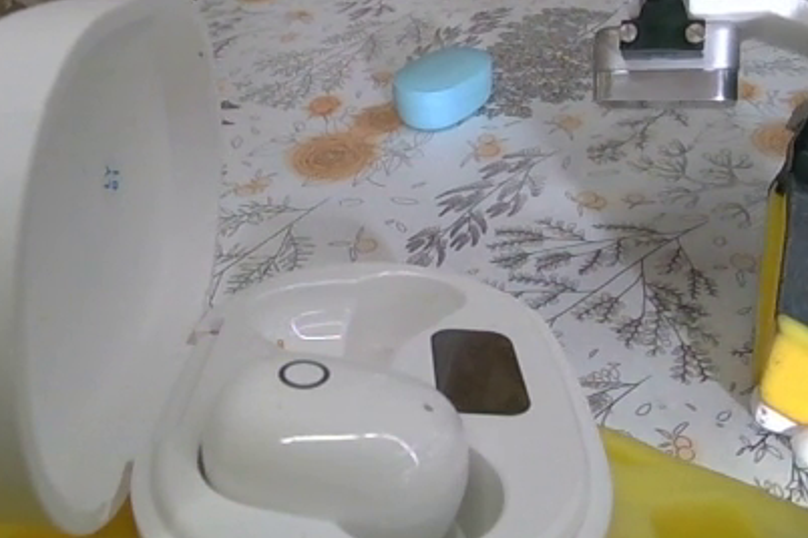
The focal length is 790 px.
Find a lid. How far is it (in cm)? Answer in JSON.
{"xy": [7, 280], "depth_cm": 5.0}
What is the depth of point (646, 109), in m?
0.40
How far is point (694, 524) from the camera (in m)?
0.07
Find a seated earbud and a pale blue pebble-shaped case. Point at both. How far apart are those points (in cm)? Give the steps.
Seated earbud: pixel (342, 442), depth ≈ 6.0 cm
Pale blue pebble-shaped case: pixel (445, 85), depth ≈ 39.7 cm
Gap across the image ≈ 8.1 cm
Depth gap = 39.7 − 6.0 = 33.7 cm
Total distance = √(gap across the image² + depth gap²) = √(8.1² + 33.7²) = 34.7 cm
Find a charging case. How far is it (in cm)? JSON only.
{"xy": [3, 320], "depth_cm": 5.0}
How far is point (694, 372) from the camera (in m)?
0.26
